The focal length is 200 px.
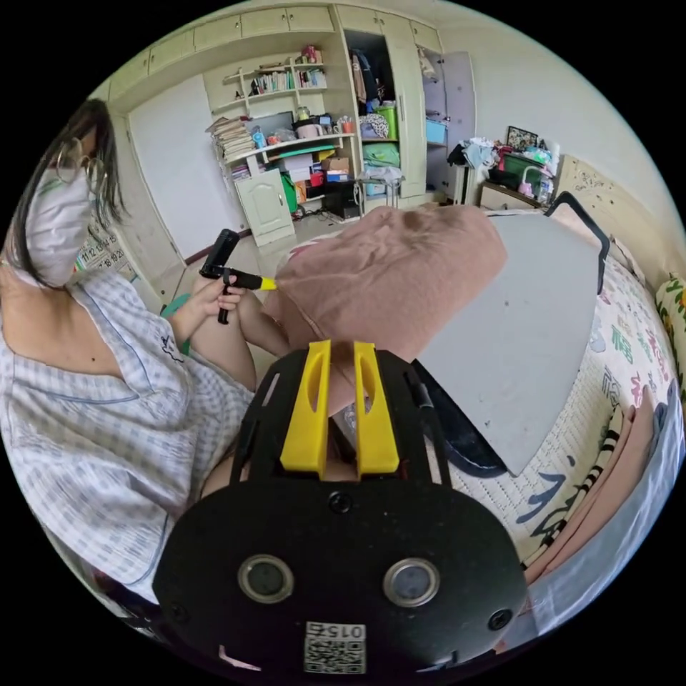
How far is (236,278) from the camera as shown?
311mm

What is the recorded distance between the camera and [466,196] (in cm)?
144.4

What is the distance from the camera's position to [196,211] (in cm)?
162.0

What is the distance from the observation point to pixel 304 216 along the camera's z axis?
2.103m

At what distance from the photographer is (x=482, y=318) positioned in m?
0.210

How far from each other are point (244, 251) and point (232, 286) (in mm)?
1871

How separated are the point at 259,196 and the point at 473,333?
2.025 m

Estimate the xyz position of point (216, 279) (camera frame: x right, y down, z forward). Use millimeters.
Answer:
(-229, -119, 309)

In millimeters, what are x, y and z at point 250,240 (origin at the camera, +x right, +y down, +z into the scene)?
(-1035, -1172, 1912)

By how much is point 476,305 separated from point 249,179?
2013 mm

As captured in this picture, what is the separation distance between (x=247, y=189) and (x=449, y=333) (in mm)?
2022

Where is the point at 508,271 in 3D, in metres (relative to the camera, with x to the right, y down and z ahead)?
(0.279, -0.125, 0.257)

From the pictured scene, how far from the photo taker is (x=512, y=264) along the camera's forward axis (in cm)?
26.7

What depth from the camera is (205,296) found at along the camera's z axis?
30.1cm

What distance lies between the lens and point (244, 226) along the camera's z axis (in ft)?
6.575

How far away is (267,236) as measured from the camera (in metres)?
1.747
